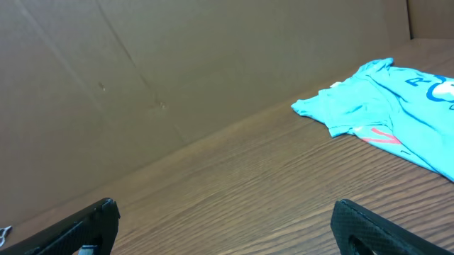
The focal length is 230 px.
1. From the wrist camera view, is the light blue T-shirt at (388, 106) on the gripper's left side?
no
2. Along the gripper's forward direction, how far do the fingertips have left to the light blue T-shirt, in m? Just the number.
0.308
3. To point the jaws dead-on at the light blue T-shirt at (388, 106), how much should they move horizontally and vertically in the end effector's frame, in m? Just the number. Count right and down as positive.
0.284, 0.063
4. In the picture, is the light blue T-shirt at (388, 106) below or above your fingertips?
above
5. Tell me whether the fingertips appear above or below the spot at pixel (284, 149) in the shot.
below
